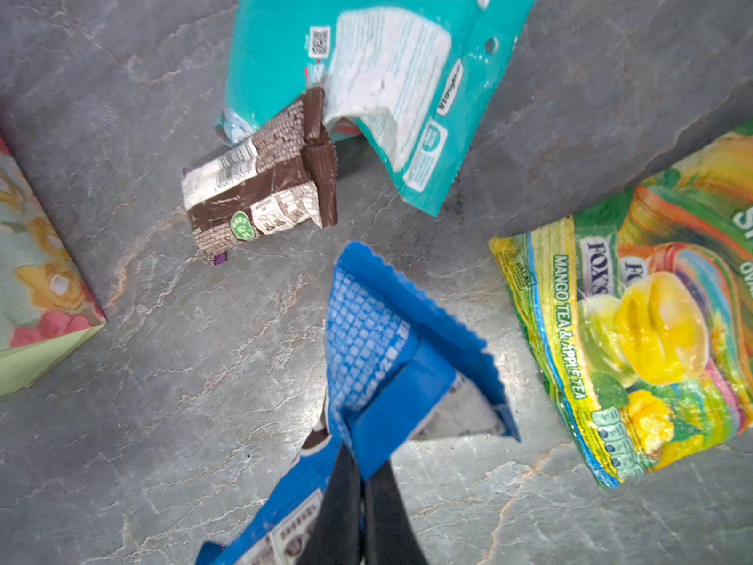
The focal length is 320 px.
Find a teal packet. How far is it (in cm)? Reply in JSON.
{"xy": [276, 73], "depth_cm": 16.5}
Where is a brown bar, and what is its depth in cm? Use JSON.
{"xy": [260, 196], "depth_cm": 15.9}
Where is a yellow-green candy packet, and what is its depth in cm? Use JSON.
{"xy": [666, 332], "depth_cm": 14.1}
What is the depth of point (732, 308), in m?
0.133
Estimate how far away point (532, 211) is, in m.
0.176
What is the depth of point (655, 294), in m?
0.141
